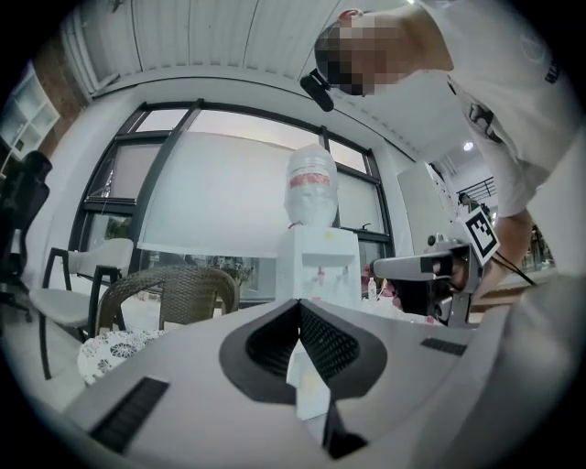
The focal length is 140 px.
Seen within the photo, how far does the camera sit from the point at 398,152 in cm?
189.1

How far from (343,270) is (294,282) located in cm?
20.2

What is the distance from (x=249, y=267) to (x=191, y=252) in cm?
47.2

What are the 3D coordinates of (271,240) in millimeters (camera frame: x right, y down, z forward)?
(-220, 63, 1156)

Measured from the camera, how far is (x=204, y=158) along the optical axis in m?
1.09

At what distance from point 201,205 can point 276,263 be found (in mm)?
796

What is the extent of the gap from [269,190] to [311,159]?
694 mm

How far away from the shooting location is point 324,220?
627 mm

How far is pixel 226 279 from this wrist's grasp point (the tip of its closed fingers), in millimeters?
497

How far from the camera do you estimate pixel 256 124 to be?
55.99 inches

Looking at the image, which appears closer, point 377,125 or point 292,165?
point 292,165

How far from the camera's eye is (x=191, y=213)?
3.163 feet

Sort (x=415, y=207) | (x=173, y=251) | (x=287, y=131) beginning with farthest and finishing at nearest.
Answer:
(x=287, y=131) > (x=415, y=207) > (x=173, y=251)

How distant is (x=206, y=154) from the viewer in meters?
1.10

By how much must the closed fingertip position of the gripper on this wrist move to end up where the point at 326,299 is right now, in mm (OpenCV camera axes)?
(102, 197, 379)

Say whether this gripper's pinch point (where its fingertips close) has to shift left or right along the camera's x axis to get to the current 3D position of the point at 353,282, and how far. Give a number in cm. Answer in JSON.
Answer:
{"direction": "right", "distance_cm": 22.6}

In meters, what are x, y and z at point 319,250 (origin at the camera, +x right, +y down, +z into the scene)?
(0.077, 0.063, 0.487)

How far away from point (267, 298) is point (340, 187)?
1381 mm

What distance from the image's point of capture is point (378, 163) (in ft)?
6.02

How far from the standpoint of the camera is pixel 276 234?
1182 mm

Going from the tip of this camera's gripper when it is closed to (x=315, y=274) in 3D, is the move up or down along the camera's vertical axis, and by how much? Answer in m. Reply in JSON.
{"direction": "down", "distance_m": 0.101}

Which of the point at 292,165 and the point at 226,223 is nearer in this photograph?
the point at 292,165

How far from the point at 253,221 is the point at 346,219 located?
0.96 m

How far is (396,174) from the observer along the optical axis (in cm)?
157.4

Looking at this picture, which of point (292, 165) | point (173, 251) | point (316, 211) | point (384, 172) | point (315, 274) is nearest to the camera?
point (315, 274)

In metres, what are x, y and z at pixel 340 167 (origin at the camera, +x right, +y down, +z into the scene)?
(0.514, -0.795, 1.533)

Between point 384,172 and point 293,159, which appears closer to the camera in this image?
point 293,159
